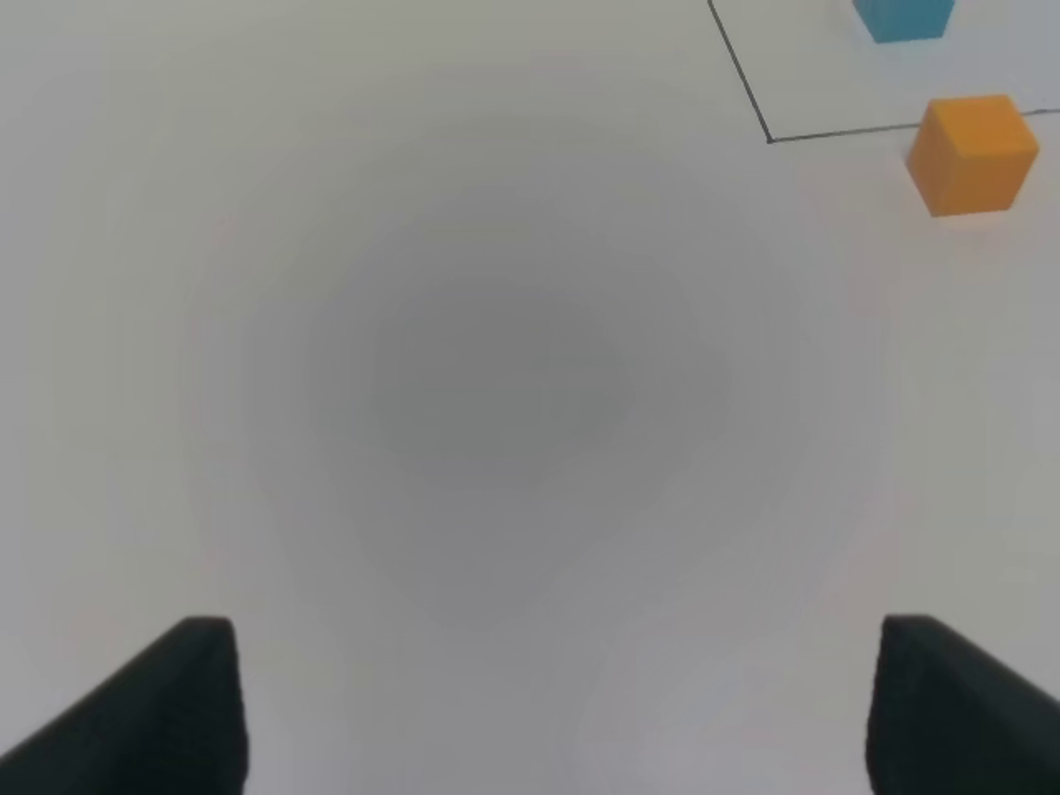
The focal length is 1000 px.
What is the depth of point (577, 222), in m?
0.49
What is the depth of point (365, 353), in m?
0.45
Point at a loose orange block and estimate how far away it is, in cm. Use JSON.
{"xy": [973, 154], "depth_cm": 46.7}
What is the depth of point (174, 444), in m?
0.42
